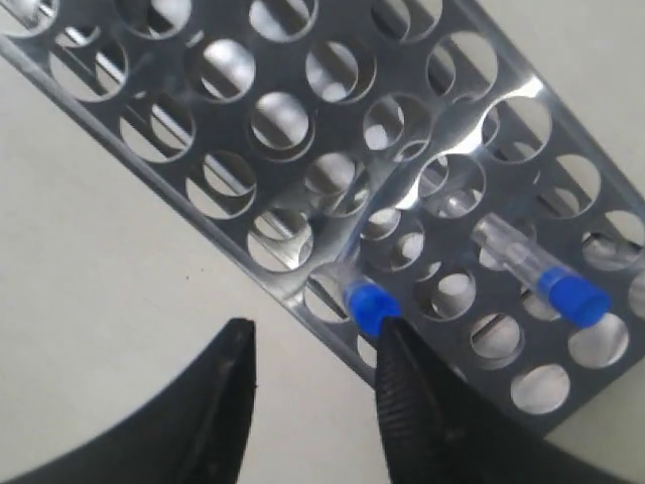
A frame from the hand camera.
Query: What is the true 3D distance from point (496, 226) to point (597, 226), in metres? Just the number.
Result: 0.033
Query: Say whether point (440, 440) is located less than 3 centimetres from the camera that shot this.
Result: No.
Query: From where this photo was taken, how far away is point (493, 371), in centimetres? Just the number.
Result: 17.5
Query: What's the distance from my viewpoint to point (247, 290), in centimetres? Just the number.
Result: 25.3
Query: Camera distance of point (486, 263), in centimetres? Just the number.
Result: 16.6
